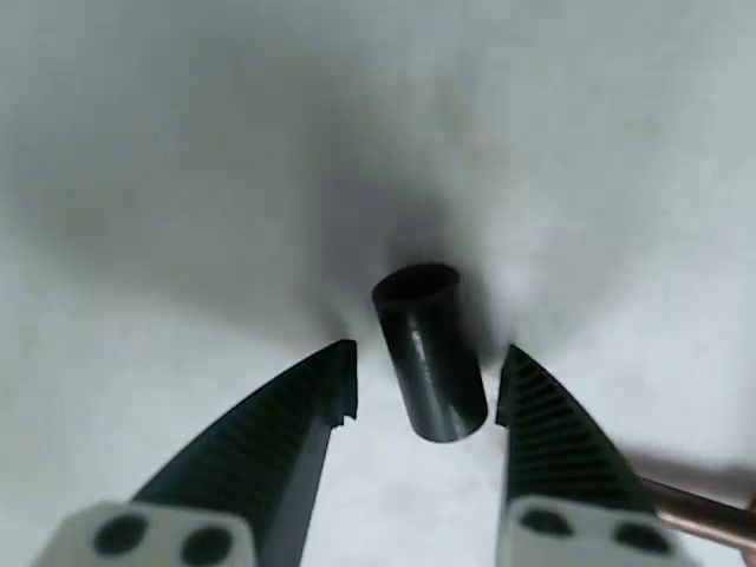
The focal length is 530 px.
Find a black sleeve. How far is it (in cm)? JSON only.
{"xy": [430, 351], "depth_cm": 10.8}
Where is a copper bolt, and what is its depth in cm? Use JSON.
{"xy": [697, 515], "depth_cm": 13.0}
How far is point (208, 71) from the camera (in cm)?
9.8
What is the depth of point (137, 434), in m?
0.139
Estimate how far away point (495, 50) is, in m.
0.096
